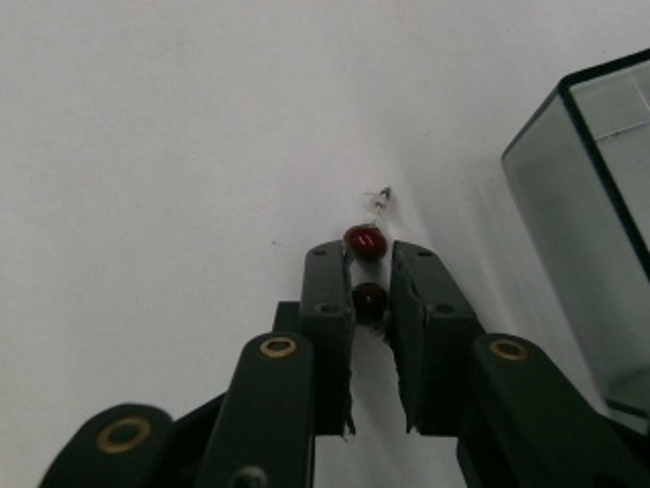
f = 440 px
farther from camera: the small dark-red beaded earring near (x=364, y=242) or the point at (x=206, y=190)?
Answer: The point at (x=206, y=190)
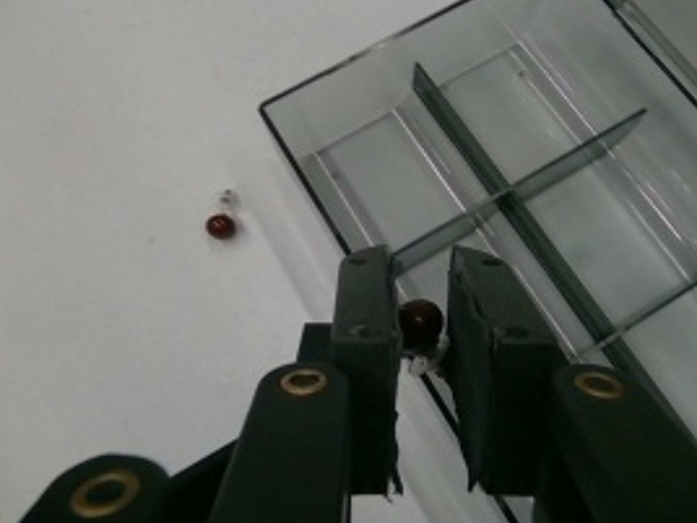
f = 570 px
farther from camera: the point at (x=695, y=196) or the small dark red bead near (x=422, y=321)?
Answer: The point at (x=695, y=196)
